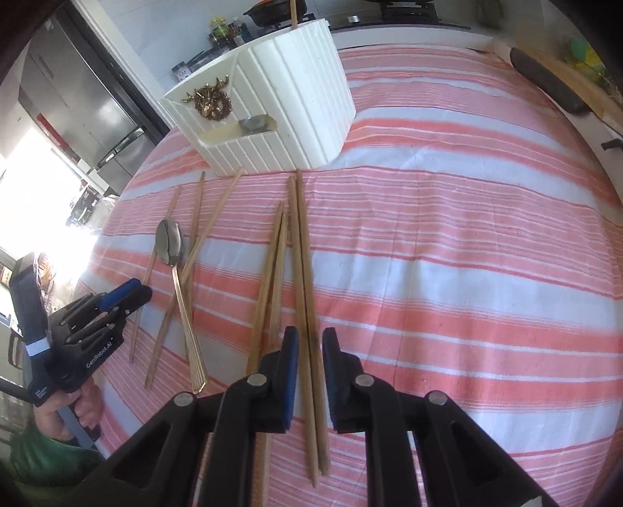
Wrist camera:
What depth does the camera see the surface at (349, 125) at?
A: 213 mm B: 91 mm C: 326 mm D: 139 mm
A
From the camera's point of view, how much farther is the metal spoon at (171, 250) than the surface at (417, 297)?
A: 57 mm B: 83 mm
B
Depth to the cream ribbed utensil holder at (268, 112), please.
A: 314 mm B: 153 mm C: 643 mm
B
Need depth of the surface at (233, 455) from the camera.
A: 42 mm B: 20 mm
A
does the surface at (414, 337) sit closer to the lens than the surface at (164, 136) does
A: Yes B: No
A
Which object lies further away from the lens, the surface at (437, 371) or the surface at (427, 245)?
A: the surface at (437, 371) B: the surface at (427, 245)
B
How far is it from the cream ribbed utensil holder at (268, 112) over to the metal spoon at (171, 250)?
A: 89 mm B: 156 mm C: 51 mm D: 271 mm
B
